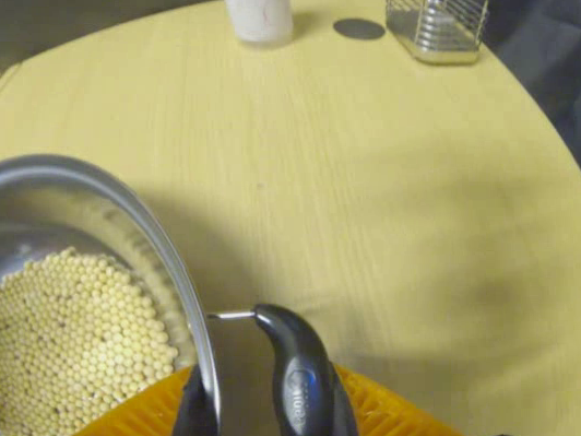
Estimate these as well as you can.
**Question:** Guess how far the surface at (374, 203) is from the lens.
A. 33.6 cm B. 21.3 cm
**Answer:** B. 21.3 cm

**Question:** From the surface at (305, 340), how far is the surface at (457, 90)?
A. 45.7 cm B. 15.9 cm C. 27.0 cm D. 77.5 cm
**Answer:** C. 27.0 cm

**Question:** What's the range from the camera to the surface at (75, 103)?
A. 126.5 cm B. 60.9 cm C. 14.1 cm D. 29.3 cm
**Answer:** D. 29.3 cm

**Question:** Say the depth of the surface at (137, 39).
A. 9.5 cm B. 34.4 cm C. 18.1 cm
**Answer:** B. 34.4 cm

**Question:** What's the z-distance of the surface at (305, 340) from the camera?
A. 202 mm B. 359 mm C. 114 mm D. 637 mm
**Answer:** C. 114 mm

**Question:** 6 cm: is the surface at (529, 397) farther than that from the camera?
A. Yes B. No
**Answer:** A. Yes

